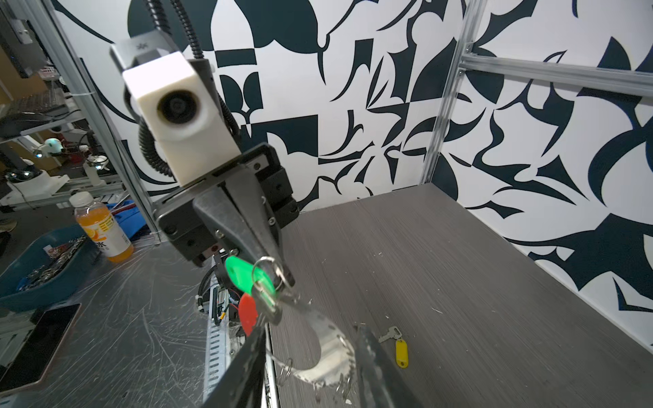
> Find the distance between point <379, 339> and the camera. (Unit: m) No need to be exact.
0.48 m.
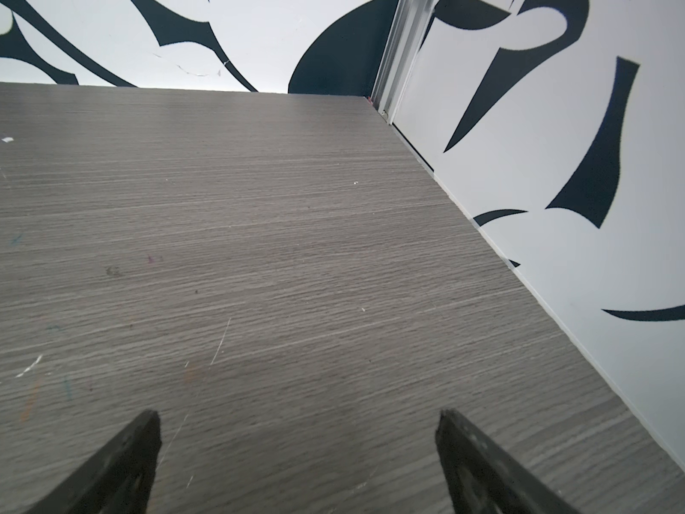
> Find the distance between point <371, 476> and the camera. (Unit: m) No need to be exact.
0.14 m.
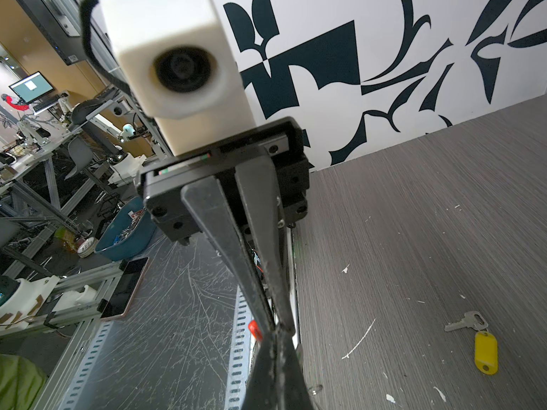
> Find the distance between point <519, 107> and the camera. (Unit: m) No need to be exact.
0.58 m.
